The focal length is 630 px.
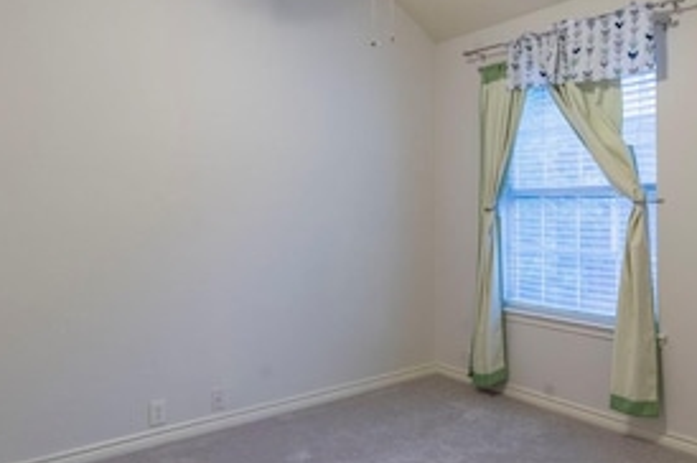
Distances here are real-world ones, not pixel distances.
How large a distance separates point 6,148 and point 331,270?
1.82 meters

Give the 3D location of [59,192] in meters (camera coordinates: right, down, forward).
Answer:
(-1.29, -0.18, 3.06)

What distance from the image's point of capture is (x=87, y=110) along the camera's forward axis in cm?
311

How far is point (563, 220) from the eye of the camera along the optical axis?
12.0 ft

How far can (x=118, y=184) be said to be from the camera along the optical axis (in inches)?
126

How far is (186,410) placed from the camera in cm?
340

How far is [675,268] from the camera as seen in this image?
3015 millimetres

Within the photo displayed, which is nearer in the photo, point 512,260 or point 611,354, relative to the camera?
point 611,354

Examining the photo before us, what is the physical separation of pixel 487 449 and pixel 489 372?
33.2 inches

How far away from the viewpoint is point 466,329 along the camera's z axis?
423 cm

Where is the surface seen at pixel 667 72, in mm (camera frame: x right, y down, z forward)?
(1611, -796, 3003)

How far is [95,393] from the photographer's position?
3155 mm

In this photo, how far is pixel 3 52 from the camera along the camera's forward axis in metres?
2.91

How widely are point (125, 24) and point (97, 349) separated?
1569 mm

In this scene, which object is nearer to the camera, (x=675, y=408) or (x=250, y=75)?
(x=675, y=408)

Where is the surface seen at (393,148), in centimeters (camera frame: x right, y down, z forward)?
(33, -55, 420)

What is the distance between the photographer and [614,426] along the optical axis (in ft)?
10.8

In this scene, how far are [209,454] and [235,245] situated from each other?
3.53 feet

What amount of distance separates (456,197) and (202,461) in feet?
7.49

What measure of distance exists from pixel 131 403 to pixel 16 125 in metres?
1.39

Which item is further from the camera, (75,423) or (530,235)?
(530,235)
